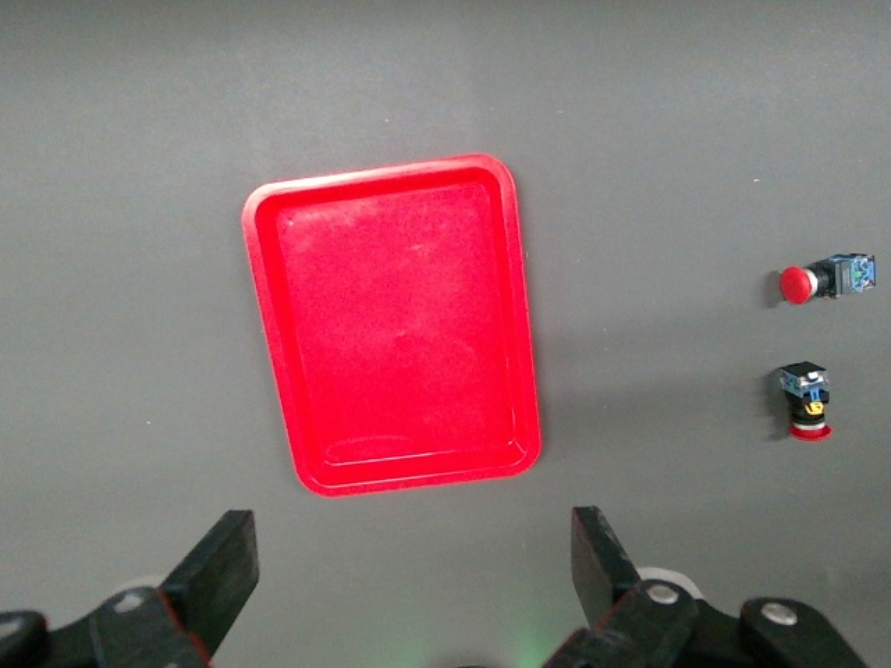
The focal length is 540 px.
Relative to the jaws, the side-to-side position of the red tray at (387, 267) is 5.4 centimetres left.
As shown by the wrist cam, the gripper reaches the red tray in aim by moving up.
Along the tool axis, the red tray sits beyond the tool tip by 40.3 centimetres.
